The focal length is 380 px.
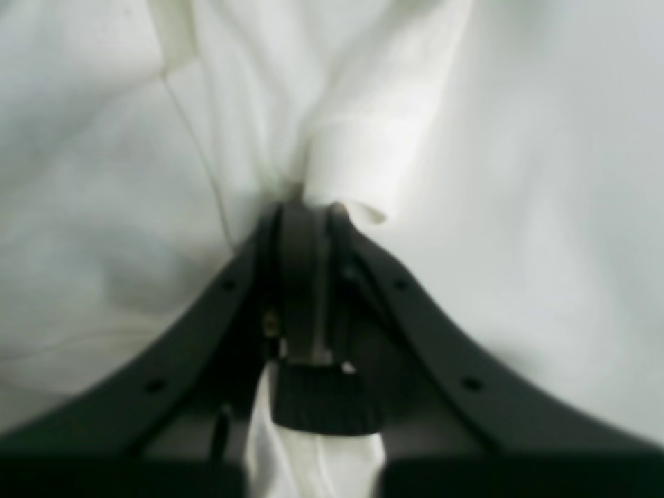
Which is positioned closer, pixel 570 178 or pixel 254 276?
pixel 254 276

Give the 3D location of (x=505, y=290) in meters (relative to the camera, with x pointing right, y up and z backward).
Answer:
(0.063, -0.015, -0.141)

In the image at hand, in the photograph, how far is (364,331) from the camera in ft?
0.291

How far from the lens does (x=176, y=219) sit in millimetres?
130

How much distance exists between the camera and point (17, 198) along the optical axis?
12.2 cm

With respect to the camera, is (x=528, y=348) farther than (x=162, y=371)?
Yes

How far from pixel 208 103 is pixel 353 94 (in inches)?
1.91

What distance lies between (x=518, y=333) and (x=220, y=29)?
0.148 meters

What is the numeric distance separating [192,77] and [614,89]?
5.82 inches

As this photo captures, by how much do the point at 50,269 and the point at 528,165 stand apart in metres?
0.171

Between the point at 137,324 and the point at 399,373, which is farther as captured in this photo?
the point at 137,324

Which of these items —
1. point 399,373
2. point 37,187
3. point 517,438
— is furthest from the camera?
point 37,187

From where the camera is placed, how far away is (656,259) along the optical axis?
0.473 ft

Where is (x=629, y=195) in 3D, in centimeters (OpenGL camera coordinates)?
(10.9, 2.0, -14.3)

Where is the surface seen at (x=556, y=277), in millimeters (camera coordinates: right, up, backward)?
(83, -10, -143)

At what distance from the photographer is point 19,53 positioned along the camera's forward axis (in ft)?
0.375

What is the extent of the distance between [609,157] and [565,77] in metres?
0.033

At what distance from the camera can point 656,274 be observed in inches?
5.71

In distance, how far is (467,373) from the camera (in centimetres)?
6.2

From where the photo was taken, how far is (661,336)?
14.8cm

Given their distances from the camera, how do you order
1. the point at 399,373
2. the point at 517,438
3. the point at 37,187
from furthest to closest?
the point at 37,187, the point at 399,373, the point at 517,438

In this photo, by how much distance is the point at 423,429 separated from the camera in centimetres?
6.7

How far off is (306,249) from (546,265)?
0.097 metres
